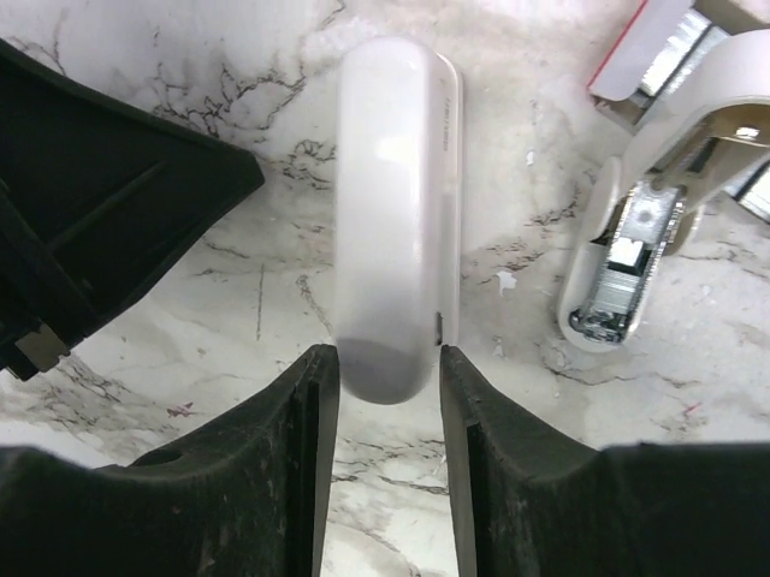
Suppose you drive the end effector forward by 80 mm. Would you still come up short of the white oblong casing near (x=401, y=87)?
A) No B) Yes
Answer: A
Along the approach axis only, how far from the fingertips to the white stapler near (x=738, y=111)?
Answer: 1.3 cm.
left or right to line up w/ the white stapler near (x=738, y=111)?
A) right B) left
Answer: A
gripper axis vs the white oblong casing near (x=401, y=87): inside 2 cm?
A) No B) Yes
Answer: A
